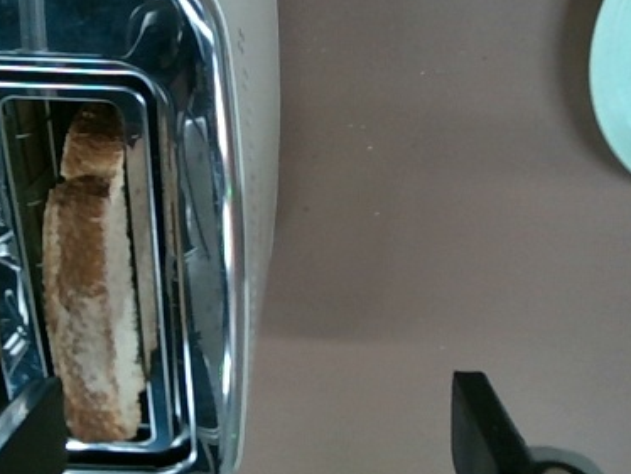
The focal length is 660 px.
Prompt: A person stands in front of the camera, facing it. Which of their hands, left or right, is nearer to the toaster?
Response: Right.

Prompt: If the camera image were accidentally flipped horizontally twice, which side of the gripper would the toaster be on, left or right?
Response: Left.

